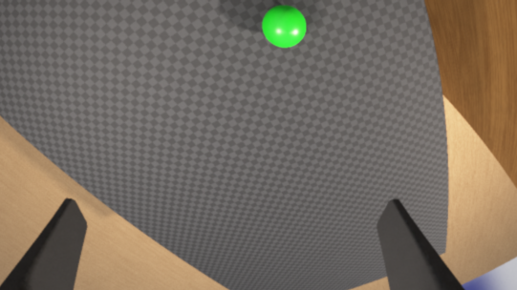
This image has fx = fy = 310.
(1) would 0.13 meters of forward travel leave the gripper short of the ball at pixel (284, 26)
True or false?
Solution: True.
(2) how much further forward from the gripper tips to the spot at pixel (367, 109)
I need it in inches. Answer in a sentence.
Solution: Depth-wise, along the approach, the spot at pixel (367, 109) lies in front of the fingers by 11.7 inches.
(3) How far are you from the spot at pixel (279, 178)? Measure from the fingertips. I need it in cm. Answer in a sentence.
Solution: Distance from the claw tips to the spot at pixel (279, 178) is estimated at 41.4 centimeters.
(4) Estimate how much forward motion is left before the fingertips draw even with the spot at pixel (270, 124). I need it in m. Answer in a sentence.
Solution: The approach depth from the fingertips to the spot at pixel (270, 124) is about 0.293 meters.
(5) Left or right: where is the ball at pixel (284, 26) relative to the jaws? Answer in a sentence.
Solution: To bring the tool in line with the ball at pixel (284, 26), nudge it right.
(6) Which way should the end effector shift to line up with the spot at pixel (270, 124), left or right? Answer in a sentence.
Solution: In this image, the spot at pixel (270, 124) sits on the gripper's right.
